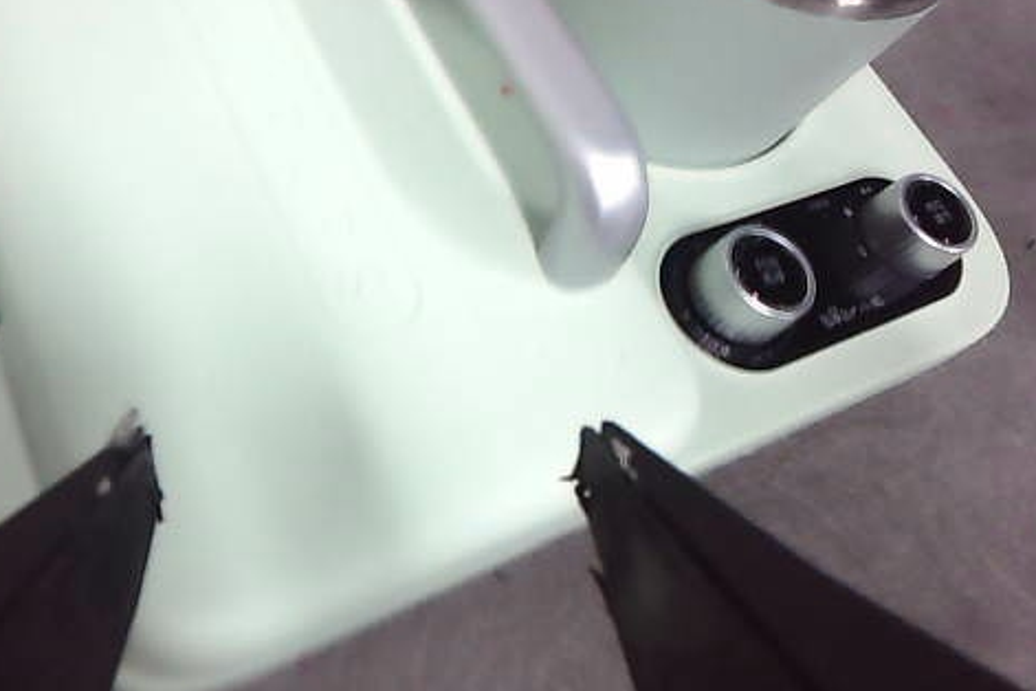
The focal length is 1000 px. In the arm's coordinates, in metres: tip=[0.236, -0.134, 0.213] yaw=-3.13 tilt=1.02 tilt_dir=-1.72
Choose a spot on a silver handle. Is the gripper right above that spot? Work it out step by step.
Silver handle: pixel (535, 62)
Where the gripper would land: (251, 668)
Error right in the image ~ 0.058 m
Error up in the image ~ 0.138 m
Image right, in the arm's axes = (cos(yaw), sin(yaw)) = (cos(-3.13), sin(-3.13)) = (-1.000, -0.012)
Image up, in the arm's axes = (-sin(yaw), cos(yaw)) = (0.012, -1.000)
Move = error right * image right + error up * image up = 0.058 * (-1.000, -0.012) + 0.138 * (0.012, -1.000) = (-0.056, -0.139) m
Goal = tip + move = (0.236, -0.134) + (-0.056, -0.139) = (0.180, -0.273) m
Length of the move = sqrt((-0.056)**2 + (-0.139)**2) = 0.150 m
Lined up (within 0.02 m)? 0.150 >= 0.02, so no
